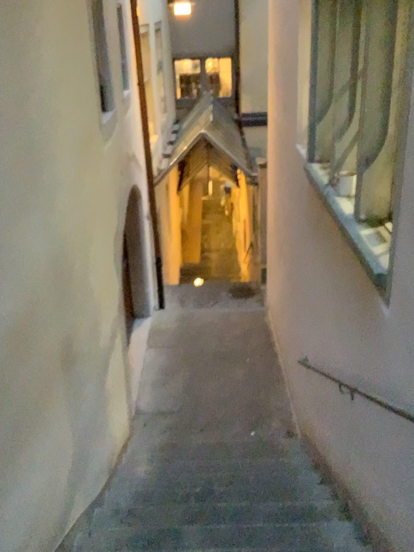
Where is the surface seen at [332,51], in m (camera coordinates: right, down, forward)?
(0.84, -1.51, 3.81)

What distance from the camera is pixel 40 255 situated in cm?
263

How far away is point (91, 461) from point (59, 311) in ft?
3.97

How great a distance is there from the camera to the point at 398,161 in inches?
91.2

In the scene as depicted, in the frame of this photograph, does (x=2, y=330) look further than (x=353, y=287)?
No

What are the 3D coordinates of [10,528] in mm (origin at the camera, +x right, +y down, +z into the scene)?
(-747, 960, 2196)

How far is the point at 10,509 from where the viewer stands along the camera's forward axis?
2205mm

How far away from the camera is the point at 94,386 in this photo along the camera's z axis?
379 cm

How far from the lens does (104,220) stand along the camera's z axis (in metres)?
4.43

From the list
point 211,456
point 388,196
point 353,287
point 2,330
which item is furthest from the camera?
point 211,456

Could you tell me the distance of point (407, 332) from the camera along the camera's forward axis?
2.31 meters

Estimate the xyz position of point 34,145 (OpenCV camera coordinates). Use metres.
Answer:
(-0.78, -0.59, 2.58)

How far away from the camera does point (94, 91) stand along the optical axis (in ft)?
13.4

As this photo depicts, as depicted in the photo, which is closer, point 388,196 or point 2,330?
point 2,330

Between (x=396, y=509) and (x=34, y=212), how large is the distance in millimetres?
2082

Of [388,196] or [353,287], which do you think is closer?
[388,196]

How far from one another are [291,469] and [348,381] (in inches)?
49.4

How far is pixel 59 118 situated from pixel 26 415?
1.57 meters

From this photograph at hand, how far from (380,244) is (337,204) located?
87cm

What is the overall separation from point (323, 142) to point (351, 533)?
2.53 metres

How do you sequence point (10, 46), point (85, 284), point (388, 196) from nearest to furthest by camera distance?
point (10, 46), point (388, 196), point (85, 284)

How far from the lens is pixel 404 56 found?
2.68m

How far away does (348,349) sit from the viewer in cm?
340
